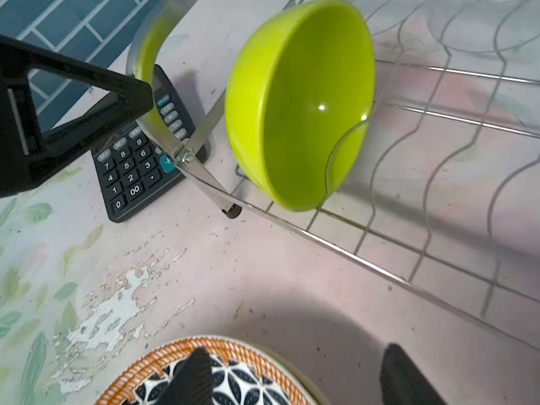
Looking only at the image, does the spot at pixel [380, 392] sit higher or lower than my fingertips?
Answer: lower
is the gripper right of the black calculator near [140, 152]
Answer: yes
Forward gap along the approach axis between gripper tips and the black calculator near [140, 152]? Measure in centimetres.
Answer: roughly 26.6 centimetres
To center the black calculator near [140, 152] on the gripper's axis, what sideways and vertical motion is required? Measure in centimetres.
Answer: left 15.8 centimetres; down 5.1 centimetres
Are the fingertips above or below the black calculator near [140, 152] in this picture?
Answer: below
